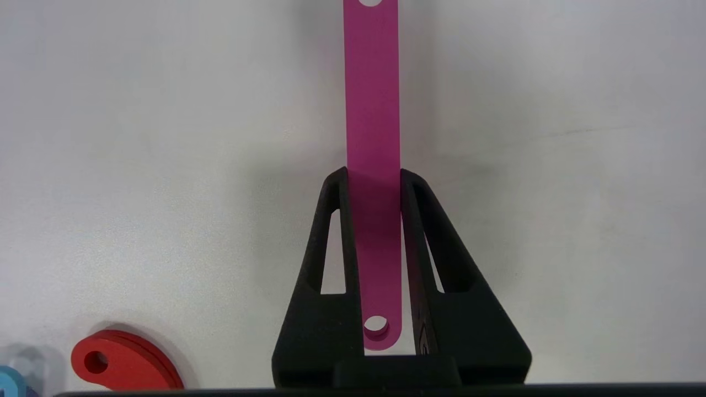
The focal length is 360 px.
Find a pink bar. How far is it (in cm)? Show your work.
Pixel: (373, 111)
Endpoints: (348, 175), (400, 174)
Span in pixels = sqrt((400 - 348)^2 + (175 - 174)^2) = 52 px
Physical span ≈ 1.7 cm
Depth = focal length * physical span / span in pixels = 360 * 1.7 / 52 = 11.8 cm
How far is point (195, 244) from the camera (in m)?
0.146
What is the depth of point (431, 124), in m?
0.143
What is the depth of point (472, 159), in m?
0.143
